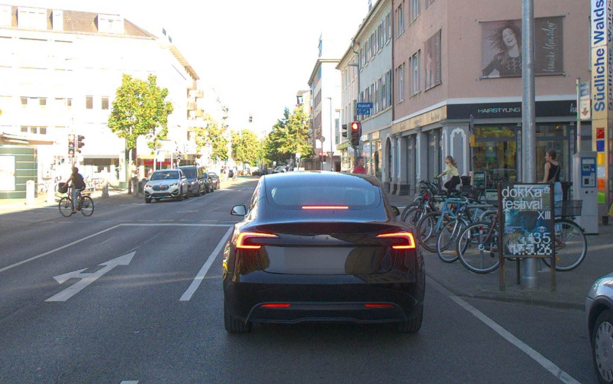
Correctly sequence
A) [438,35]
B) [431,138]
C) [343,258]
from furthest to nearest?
[431,138] > [438,35] > [343,258]

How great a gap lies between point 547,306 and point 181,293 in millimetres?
4273

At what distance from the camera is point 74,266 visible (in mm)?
10932

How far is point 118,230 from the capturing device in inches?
691

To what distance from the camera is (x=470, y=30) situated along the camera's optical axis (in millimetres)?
27035

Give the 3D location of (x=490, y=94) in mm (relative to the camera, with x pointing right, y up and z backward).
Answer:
(7080, 3573, -26687)

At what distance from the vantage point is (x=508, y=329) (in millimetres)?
6668

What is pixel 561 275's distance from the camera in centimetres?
958

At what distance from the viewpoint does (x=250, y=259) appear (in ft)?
19.4

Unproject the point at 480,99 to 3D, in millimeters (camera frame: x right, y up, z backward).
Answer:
(6743, 3430, -26909)

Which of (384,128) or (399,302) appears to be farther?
(384,128)

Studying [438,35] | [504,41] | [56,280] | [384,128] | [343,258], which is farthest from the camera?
[384,128]

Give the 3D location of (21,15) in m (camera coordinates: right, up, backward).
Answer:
(-32.51, 19.18, -78.41)

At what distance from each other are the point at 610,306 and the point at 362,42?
1940 inches

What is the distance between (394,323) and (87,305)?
3718 millimetres

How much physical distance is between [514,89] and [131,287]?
826 inches

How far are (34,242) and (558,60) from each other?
64.6 ft

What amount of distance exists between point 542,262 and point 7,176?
31.9 meters

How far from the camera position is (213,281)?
9536 millimetres

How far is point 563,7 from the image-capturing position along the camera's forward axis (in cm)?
2596

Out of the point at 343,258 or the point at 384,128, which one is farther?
the point at 384,128

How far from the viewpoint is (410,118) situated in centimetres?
3466

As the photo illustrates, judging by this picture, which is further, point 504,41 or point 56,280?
point 504,41
